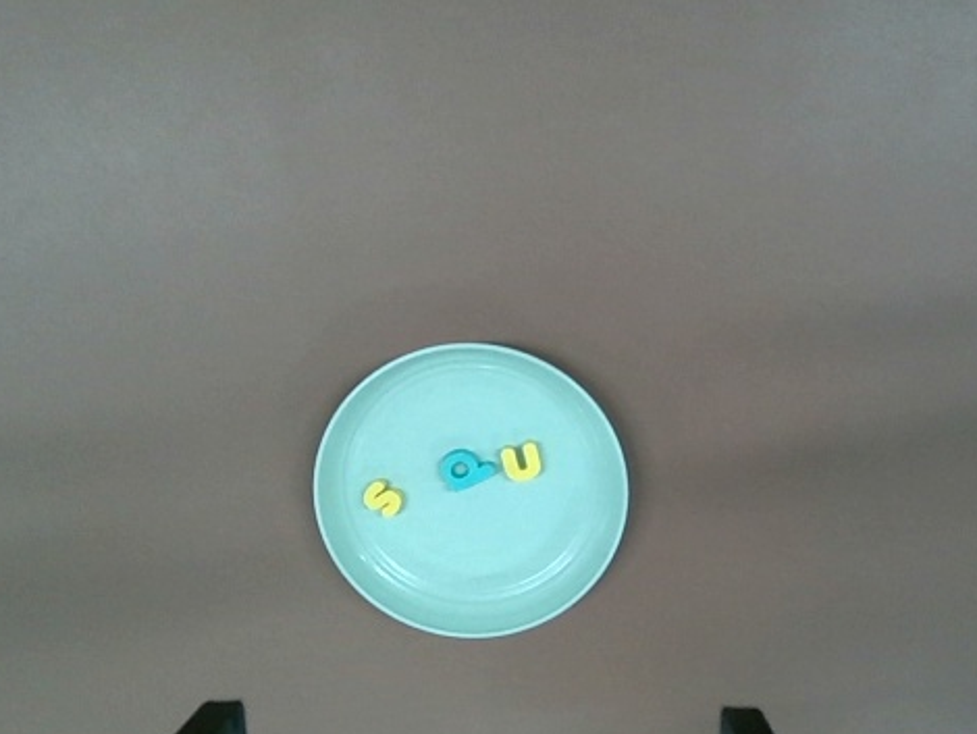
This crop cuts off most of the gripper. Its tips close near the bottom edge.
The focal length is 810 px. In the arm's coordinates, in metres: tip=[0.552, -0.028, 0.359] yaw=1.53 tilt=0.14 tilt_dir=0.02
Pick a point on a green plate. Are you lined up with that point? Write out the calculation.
Green plate: at (474, 564)
Where the gripper would land: (515, 385)
Gap right in the image ≈ -0.029 m
Gap up in the image ≈ -0.122 m
Image right, in the arm's axes = (cos(yaw), sin(yaw)) = (cos(1.53), sin(1.53)) = (0.041, 0.999)
Image up, in the arm's axes = (-sin(yaw), cos(yaw)) = (-0.999, 0.041)
Move = gap right × image right + gap up × image up = -0.029 × (0.041, 0.999) + (-0.122) × (-0.999, 0.041) = (0.121, -0.034) m
New position = tip + move = (0.552, -0.028) + (0.121, -0.034) = (0.673, -0.062) m
Distance to move = √(0.121² + (-0.034)²) = 0.126 m
Lined up (within 0.02 m)? 0.126 ≥ 0.02, so no
